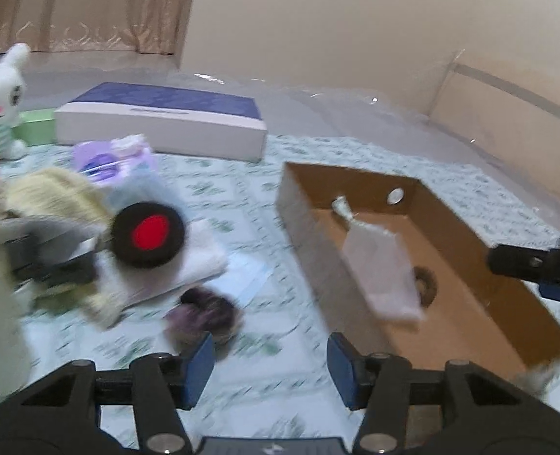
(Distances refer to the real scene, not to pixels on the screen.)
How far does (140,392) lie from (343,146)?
742 mm

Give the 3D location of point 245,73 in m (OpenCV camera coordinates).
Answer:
(-0.129, -0.602, 1.325)

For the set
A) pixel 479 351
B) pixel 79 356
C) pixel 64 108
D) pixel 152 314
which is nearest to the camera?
pixel 79 356

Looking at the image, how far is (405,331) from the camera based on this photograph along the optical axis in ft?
1.04

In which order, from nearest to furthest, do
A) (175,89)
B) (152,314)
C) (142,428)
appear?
(142,428) → (152,314) → (175,89)

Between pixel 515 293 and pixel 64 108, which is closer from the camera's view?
pixel 515 293

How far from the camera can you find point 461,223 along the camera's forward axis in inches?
16.53

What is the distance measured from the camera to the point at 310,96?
3.922 ft

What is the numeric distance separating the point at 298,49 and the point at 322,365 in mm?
1342

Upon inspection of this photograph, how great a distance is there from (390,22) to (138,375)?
65.97 inches

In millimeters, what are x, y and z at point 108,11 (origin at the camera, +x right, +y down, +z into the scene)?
(-918, -1198, 1573)

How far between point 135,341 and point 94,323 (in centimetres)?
3.9

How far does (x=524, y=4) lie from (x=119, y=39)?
2043mm

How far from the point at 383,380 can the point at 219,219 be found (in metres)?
0.35

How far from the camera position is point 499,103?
128.9 cm

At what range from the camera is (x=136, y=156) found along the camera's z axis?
14.36 inches

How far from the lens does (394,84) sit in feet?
5.05

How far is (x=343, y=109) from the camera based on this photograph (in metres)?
1.12

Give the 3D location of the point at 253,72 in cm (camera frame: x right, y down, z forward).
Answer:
(-10.2, -60.5, 133.1)

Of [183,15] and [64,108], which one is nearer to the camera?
[64,108]

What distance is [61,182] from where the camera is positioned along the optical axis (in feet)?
0.96

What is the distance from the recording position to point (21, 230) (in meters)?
0.22
